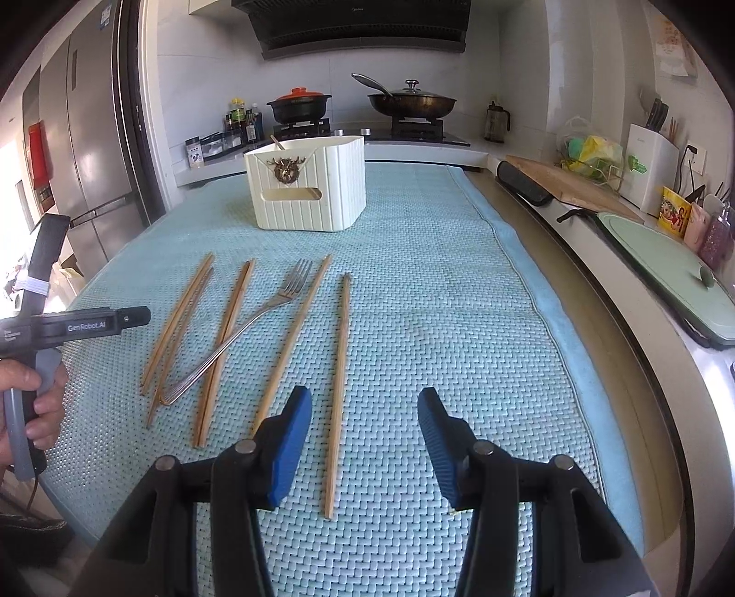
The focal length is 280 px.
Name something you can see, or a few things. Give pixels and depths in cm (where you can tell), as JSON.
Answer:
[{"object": "knife block", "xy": [653, 166]}, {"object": "fork", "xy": [291, 287], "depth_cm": 28.8}, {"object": "black pot", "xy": [300, 108], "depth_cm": 78.2}, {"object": "cutting board", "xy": [565, 184], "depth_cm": 36.8}, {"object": "fridge", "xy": [87, 175]}, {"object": "pan", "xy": [414, 104], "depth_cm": 70.3}]

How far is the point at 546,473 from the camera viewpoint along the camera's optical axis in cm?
6.2

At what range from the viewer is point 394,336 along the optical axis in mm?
235

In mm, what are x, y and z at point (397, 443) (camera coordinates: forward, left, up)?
(165, -22, -79)

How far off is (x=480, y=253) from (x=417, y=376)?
0.703ft

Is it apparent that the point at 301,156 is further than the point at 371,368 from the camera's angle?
Yes

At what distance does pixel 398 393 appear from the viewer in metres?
0.194

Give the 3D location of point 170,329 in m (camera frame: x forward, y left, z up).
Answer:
(0.248, 0.203, -0.012)

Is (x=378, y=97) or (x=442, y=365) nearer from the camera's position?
(x=442, y=365)

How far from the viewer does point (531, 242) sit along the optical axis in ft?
1.184

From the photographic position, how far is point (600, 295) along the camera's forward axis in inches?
10.52

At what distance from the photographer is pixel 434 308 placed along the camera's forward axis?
26.1cm

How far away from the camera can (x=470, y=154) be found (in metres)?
0.645

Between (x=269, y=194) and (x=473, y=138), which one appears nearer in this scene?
(x=269, y=194)

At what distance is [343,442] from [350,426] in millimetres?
12

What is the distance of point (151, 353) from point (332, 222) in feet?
0.919

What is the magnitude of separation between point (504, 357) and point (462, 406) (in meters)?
0.062

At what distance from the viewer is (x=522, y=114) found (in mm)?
715
